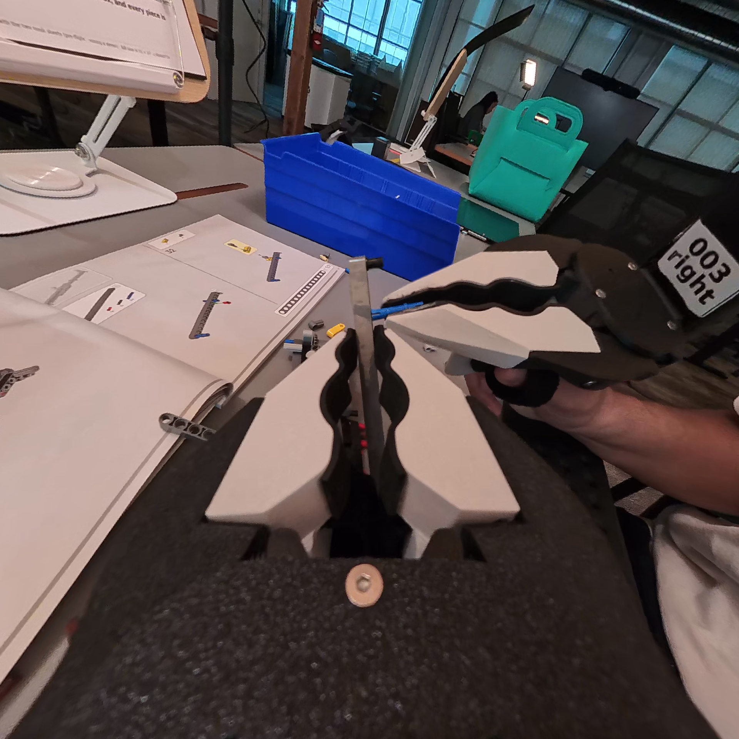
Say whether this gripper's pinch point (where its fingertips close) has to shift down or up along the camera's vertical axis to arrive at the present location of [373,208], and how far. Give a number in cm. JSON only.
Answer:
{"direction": "up", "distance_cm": 20.2}

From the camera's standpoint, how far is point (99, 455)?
0.169 m

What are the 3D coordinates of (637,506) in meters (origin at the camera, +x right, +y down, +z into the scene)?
(0.878, 0.449, 1.017)

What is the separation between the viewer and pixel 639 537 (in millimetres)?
332

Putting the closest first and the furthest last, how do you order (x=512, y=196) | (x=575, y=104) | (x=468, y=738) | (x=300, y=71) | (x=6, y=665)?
(x=468, y=738)
(x=6, y=665)
(x=512, y=196)
(x=300, y=71)
(x=575, y=104)

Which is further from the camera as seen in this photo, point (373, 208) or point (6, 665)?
point (373, 208)

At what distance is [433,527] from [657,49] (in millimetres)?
7782

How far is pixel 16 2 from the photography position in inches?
9.19

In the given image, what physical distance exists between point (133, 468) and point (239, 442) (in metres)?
0.130

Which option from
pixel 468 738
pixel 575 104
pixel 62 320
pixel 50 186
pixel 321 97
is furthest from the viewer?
pixel 575 104

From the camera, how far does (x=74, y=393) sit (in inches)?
7.44

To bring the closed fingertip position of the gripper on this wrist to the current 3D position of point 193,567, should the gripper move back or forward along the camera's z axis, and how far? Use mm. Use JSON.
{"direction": "back", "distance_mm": 97}

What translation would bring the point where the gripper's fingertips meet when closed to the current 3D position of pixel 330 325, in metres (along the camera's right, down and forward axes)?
(-0.043, -0.034, 0.189)

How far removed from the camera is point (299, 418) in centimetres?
8.8

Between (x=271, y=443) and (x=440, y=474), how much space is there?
0.043m

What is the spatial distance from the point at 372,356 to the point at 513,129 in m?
1.264

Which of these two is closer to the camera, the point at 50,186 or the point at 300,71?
the point at 50,186

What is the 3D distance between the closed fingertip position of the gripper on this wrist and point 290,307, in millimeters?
210

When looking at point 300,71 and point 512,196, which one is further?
point 300,71

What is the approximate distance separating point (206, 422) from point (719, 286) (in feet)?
0.982

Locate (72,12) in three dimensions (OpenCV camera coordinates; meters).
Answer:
(-0.251, -0.301, 0.262)

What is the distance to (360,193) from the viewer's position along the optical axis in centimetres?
40.8

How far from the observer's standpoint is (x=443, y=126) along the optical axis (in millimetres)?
3381

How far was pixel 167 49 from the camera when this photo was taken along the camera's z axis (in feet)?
1.093

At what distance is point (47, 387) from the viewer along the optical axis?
18.9cm

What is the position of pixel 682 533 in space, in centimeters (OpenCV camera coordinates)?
(28.3, 14.8, 28.0)

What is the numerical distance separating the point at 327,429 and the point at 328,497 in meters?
0.019
